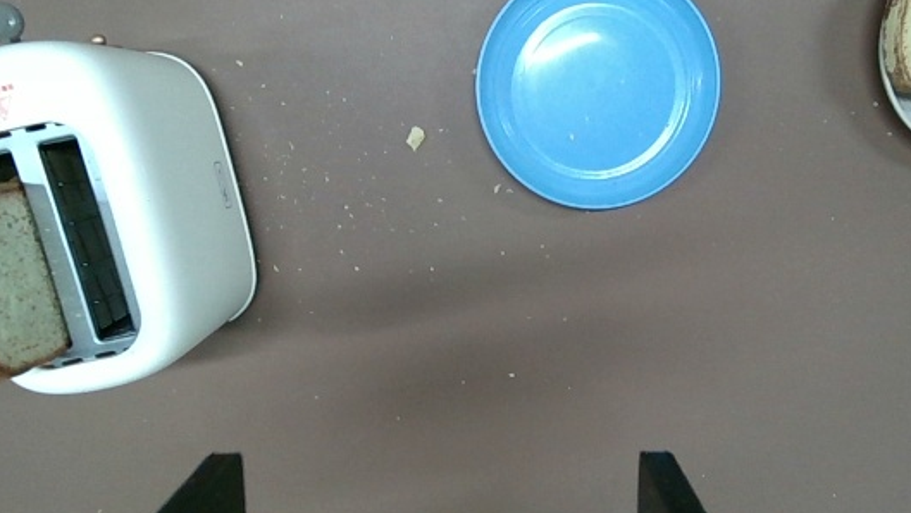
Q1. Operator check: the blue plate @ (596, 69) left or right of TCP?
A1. right

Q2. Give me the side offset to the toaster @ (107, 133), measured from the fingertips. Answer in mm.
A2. 219 left

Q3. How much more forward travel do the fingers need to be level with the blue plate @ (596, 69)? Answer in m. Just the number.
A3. 0.402

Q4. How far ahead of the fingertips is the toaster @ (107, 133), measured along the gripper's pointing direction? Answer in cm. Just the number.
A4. 24.6

